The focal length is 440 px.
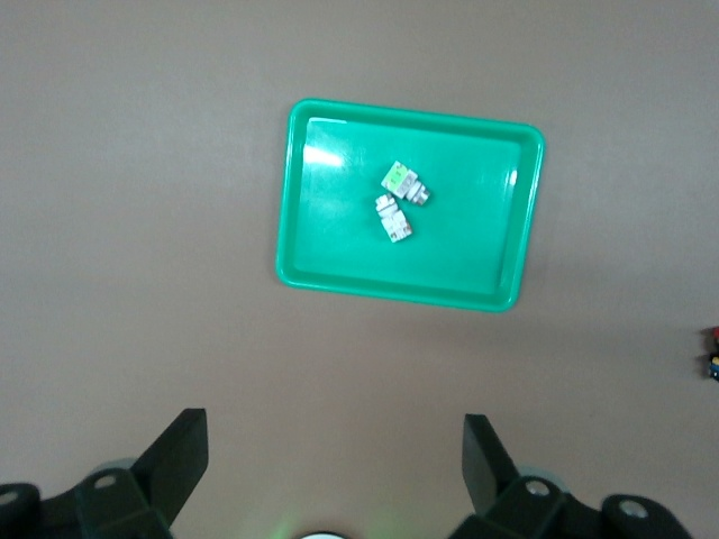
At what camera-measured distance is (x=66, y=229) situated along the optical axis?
2.031 ft

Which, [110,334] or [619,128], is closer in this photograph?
[619,128]

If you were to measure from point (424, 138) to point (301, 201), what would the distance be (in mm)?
188

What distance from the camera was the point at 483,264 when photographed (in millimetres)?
617

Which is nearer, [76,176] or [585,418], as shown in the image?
[76,176]

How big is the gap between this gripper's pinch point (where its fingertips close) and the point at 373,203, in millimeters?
470

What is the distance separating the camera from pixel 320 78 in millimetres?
578

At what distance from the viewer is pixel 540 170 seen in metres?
0.571

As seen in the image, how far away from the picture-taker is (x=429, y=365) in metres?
0.645

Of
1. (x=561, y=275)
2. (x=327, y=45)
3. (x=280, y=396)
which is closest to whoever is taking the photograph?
(x=327, y=45)

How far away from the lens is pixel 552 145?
586mm

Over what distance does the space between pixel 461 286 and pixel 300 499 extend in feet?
1.384

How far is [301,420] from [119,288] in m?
0.334

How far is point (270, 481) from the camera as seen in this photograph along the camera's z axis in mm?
685

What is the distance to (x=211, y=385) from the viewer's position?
2.158 ft

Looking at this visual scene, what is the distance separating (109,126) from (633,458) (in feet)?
2.986

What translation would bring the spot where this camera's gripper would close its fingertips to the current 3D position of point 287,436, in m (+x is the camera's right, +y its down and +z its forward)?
(-0.107, 0.188, 0.506)

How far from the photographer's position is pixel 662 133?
0.581 meters

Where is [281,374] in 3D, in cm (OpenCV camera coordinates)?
(-12.2, 15.0, 65.2)

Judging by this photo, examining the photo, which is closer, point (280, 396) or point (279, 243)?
point (279, 243)

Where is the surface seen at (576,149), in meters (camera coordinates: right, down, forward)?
(0.290, -0.169, 0.587)

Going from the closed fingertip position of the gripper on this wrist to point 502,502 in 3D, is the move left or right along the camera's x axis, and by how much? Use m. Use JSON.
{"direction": "right", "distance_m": 0.043}

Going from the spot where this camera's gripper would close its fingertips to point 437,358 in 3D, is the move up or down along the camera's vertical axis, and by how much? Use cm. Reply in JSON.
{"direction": "down", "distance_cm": 6.2}

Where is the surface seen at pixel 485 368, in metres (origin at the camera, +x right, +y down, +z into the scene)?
(0.182, 0.140, 0.644)

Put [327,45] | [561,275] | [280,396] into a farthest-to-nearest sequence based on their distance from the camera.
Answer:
[280,396]
[561,275]
[327,45]

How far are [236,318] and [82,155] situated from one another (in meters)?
0.310

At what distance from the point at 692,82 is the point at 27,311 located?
0.985 m
